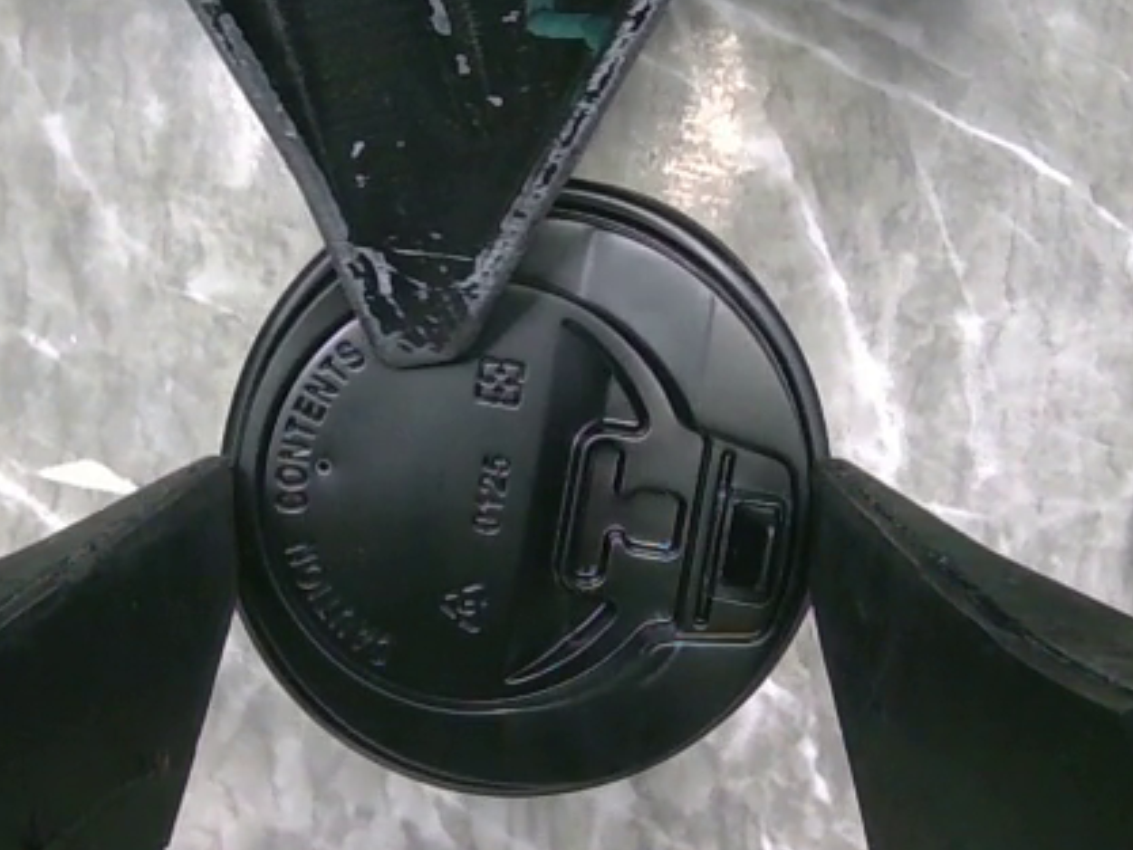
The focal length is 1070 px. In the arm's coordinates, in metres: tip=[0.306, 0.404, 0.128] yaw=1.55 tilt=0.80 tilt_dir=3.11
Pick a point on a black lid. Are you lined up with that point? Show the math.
Black lid: pixel (523, 577)
Going straight down, the gripper lands at: (520, 485)
Gap right in the picture ≈ 0.000 m
Gap up in the picture ≈ -0.012 m
Picture right, in the arm's axes = (cos(yaw), sin(yaw)) = (cos(1.55), sin(1.55)) = (0.021, 1.000)
Picture up, in the arm's axes = (-sin(yaw), cos(yaw)) = (-1.000, 0.021)
Move = gap right × picture right + gap up × picture up = 0.000 × (0.021, 1.000) + (-0.012) × (-1.000, 0.021) = (0.012, 0.000) m
Goal = tip + move = (0.306, 0.404) + (0.012, 0.000) = (0.318, 0.404) m
Distance to move = √(0.012² + 0.000²) = 0.012 m
Lined up (within 0.02 m)? 0.012 < 0.02, so yes
